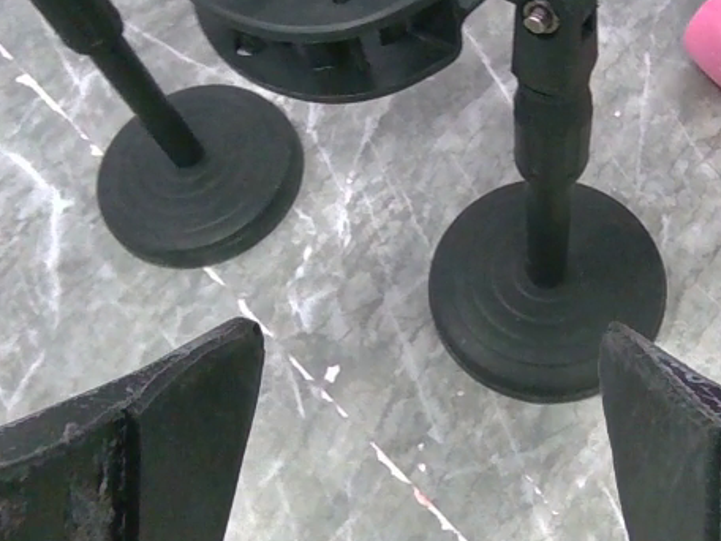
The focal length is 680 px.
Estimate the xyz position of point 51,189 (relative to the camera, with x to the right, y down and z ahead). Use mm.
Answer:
(-170, -46, 406)

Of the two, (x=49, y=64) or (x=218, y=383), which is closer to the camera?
(x=218, y=383)

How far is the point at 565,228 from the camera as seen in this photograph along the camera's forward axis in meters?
0.26

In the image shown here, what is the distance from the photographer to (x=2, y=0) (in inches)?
19.16

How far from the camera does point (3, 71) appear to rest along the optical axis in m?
0.46

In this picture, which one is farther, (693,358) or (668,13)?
(668,13)

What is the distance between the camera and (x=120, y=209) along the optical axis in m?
0.37

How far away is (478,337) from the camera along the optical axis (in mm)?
299

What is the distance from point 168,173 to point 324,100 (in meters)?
0.21

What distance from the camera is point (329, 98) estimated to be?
178 millimetres

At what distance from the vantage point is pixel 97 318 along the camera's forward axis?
0.36 metres

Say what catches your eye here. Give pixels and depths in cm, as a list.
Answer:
- short desk stand (547,283): 29.3 cm

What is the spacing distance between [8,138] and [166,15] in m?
0.12

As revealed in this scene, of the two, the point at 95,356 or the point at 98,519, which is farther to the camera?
the point at 95,356

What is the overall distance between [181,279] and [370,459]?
0.14 meters

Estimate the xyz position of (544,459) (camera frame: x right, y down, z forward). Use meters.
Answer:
(0.079, 0.081, 0.285)

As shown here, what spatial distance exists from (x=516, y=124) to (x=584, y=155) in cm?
2.6

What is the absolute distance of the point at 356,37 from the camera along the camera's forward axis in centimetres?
15.7
